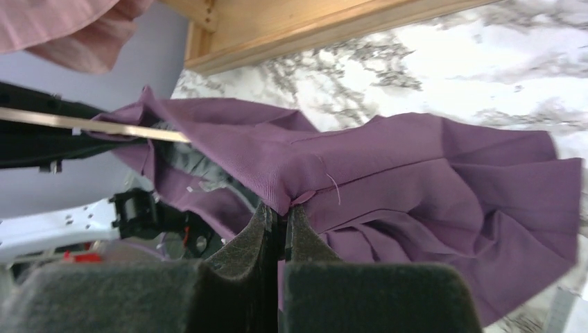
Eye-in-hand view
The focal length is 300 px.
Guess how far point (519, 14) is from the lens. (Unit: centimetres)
33.8 cm
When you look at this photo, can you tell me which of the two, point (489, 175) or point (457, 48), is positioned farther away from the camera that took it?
point (457, 48)
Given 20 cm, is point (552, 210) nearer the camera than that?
no
